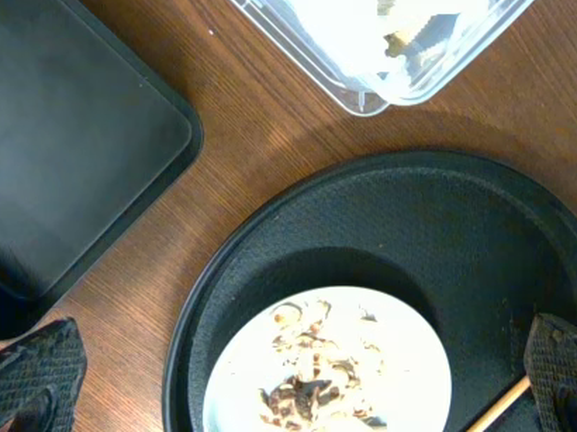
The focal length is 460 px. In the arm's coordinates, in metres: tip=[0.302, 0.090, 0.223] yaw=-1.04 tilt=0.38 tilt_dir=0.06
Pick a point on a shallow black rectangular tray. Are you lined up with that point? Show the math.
Shallow black rectangular tray: pixel (31, 137)
Where the gripper would land: (250, 189)
Gap right in the picture ≈ -0.140 m
Gap up in the picture ≈ 0.037 m
Picture right, in the arm's axes = (cos(yaw), sin(yaw)) = (cos(-1.04), sin(-1.04)) = (0.506, -0.862)
Picture up, in the arm's axes = (-sin(yaw), cos(yaw)) = (0.862, 0.506)
Move = gap right × picture right + gap up × picture up = -0.140 × (0.506, -0.862) + 0.037 × (0.862, 0.506) = (-0.039, 0.139) m
New position = tip + move = (0.302, 0.090) + (-0.039, 0.139) = (0.263, 0.229) m
Distance to move = √((-0.039)² + 0.139²) = 0.144 m
Lined up (within 0.02 m)? 0.144 ≥ 0.02, so no
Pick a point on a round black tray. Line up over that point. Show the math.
Round black tray: pixel (425, 225)
Where the gripper would land: (250, 189)
Gap right in the picture ≈ 0.131 m
Gap up in the picture ≈ -0.031 m
Picture right, in the arm's axes = (cos(yaw), sin(yaw)) = (cos(-1.04), sin(-1.04)) = (0.506, -0.862)
Picture up, in the arm's axes = (-sin(yaw), cos(yaw)) = (0.862, 0.506)
Move = gap right × picture right + gap up × picture up = 0.131 × (0.506, -0.862) + (-0.031) × (0.862, 0.506) = (0.040, -0.129) m
New position = tip + move = (0.302, 0.090) + (0.040, -0.129) = (0.342, -0.039) m
Distance to move = √(0.040² + (-0.129)²) = 0.135 m
Lined up already (within 0.02 m)? 0.135 ≥ 0.02, so no
